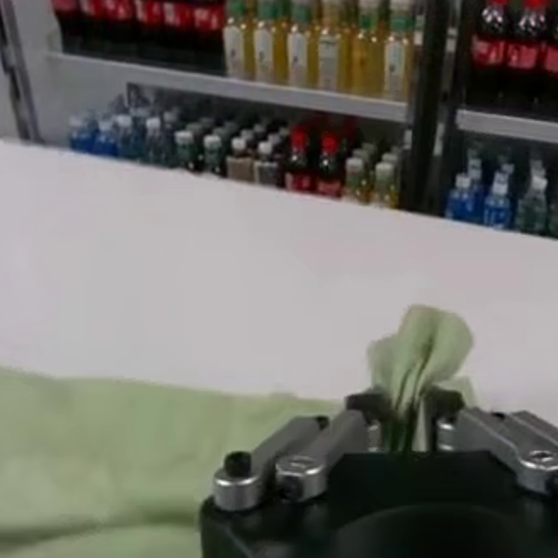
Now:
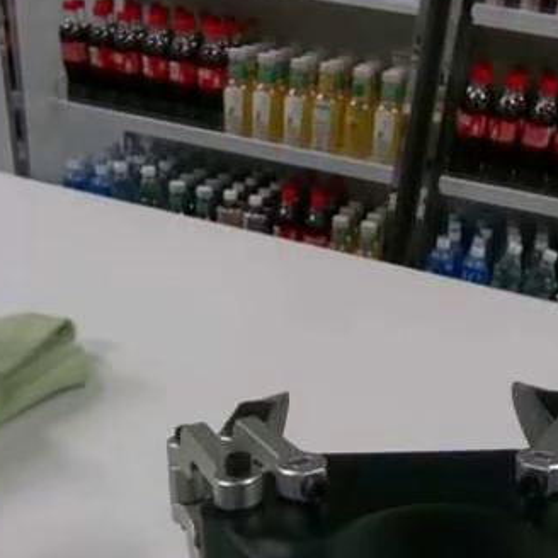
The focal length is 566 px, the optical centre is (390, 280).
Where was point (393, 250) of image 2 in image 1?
[411, 192]
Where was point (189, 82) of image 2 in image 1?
[186, 25]
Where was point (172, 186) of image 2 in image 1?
[179, 138]
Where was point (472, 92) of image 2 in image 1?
[488, 15]
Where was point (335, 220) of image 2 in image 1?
[349, 163]
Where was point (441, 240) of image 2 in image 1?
[460, 179]
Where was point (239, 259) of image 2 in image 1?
[241, 217]
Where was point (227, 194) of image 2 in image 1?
[235, 143]
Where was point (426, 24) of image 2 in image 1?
out of view
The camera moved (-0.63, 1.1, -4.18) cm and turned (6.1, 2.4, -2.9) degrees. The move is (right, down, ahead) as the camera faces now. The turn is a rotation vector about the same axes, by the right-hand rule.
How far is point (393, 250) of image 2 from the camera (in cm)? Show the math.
In image 1: (411, 192)
Lens distortion: small
With the camera's turn undone = (411, 192) rotated by (-6.1, -2.4, 2.9) degrees = (390, 254)
Shift in y = 254 − 250 = 4 px, too small to triangulate
Depth ≈ 125.1 cm
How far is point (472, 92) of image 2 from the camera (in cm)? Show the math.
In image 1: (488, 15)
Lens distortion: small
With the camera's turn undone = (488, 15) rotated by (-6.1, -2.4, 2.9) degrees = (471, 91)
Shift in x = 471 − 472 = -1 px, too small to triangulate
Depth ≈ 119.4 cm
